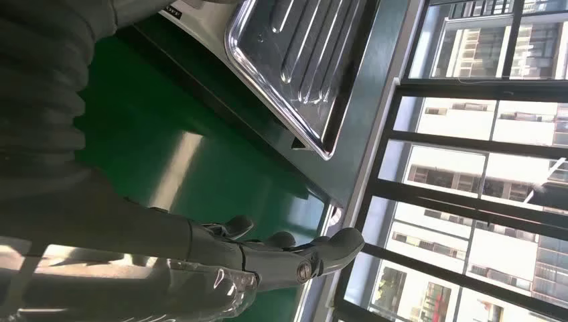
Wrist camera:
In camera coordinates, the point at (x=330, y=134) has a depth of 38.5 centimeters.
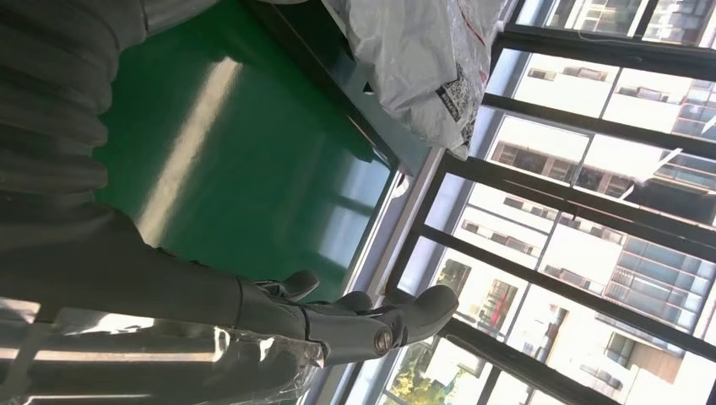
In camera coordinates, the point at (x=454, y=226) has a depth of 238.6 centimeters.
